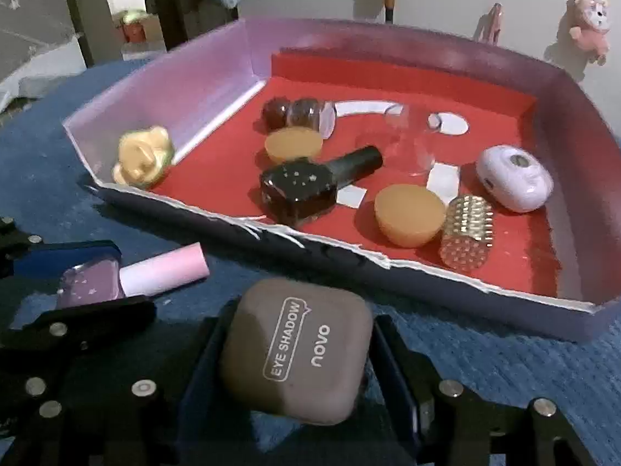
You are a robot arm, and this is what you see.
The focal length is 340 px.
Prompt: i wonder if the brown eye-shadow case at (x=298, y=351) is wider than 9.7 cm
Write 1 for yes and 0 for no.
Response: 0

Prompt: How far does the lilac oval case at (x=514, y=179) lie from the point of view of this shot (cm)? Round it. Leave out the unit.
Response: 16

